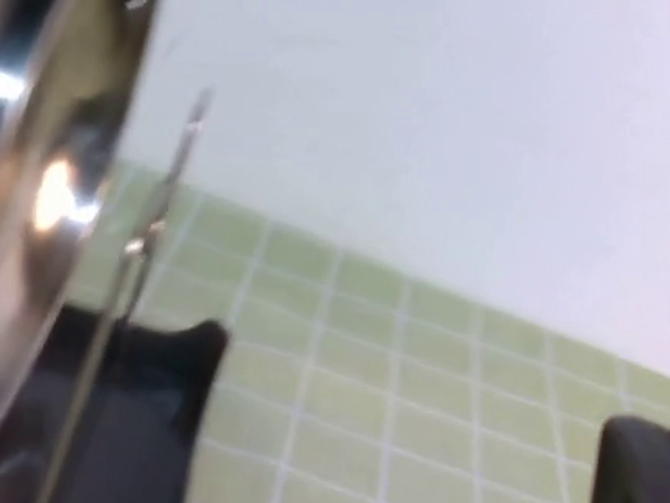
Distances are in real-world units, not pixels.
The distance separating the point at [352, 464] and the point at [242, 335] is roughly 94 mm.
In camera coordinates, the point at [479, 310] has a depth of 598 mm.
From where the picture was taken, the point at [352, 464] is about 450 mm away.
Measured from the camera, the point at [86, 147] is 404 mm away.
The image puts the point at [242, 335] at a depth of 498 mm.
